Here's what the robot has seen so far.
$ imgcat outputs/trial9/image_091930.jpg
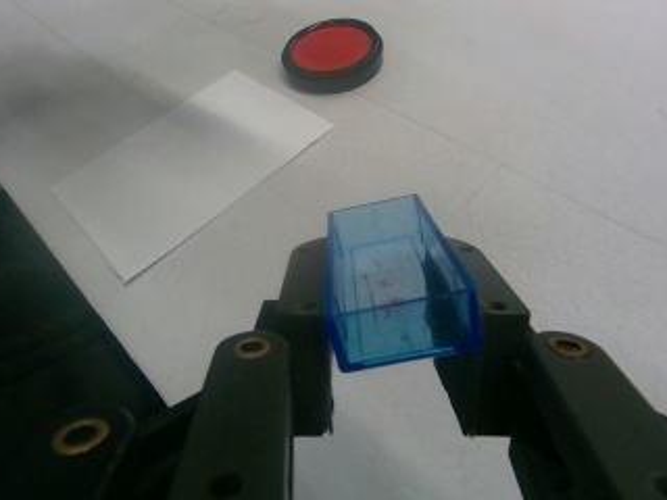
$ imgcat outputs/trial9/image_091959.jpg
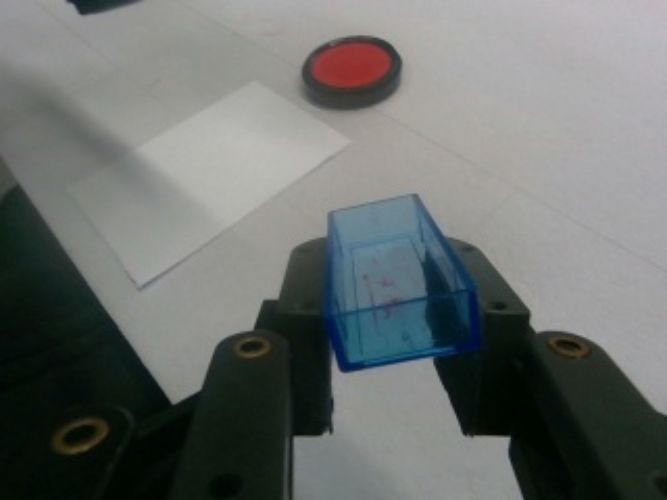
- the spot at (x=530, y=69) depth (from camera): 305 millimetres.
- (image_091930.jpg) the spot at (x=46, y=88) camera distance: 349 millimetres.
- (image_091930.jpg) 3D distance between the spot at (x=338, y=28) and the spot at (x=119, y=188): 184 millimetres.
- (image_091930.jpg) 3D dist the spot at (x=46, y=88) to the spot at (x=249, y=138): 189 millimetres.
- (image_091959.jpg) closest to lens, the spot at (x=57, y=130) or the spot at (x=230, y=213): The spot at (x=230, y=213).
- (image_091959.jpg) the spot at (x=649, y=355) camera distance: 184 millimetres.
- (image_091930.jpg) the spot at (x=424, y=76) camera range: 294 millimetres.
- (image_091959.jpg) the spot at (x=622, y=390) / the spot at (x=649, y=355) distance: 156 millimetres.
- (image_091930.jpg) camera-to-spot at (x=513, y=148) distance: 247 millimetres.
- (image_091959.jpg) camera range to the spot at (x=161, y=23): 400 millimetres.
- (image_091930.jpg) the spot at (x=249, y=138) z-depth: 283 millimetres.
